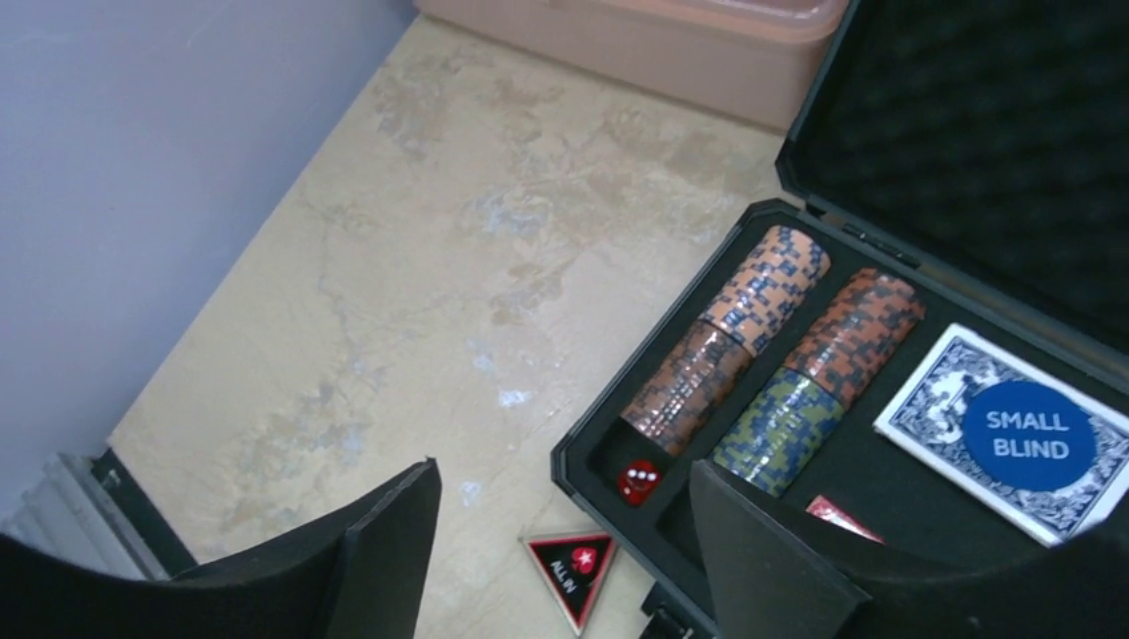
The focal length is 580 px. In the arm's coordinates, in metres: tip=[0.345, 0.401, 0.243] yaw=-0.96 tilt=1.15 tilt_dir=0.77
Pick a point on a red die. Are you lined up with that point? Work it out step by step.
Red die: pixel (641, 478)
Where the gripper would land if lowered vertically: (689, 522)
Gap right in the image ≈ -0.018 m
Gap up in the image ≈ 0.021 m
Image right, in the arm's axes = (cos(yaw), sin(yaw)) = (cos(-0.96), sin(-0.96)) = (0.574, -0.819)
Image up, in the arm's axes = (-sin(yaw), cos(yaw)) = (0.819, 0.574)
Move = gap right × image right + gap up × image up = -0.018 × (0.574, -0.819) + 0.021 × (0.819, 0.574) = (0.007, 0.027) m
Goal = tip + move = (0.345, 0.401) + (0.007, 0.027) = (0.352, 0.428) m
Length of the move = √(0.007² + 0.027²) = 0.028 m
Lined up (within 0.02 m)? 0.028 ≥ 0.02, so no
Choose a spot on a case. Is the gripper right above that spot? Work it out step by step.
Case: pixel (953, 159)
Where the gripper would land if lowered vertically: (689, 522)
Gap right in the image ≈ 0.157 m
Gap up in the image ≈ 0.163 m
Image right, in the arm's axes = (cos(yaw), sin(yaw)) = (cos(-0.96), sin(-0.96)) = (0.574, -0.819)
Image up, in the arm's axes = (-sin(yaw), cos(yaw)) = (0.819, 0.574)
Move = gap right × image right + gap up × image up = 0.157 × (0.574, -0.819) + 0.163 × (0.819, 0.574) = (0.224, -0.035) m
Goal = tip + move = (0.345, 0.401) + (0.224, -0.035) = (0.569, 0.366) m
Length of the move = √(0.224² + (-0.035)²) = 0.227 m
Lined up (within 0.02 m)? 0.227 ≥ 0.02, so no
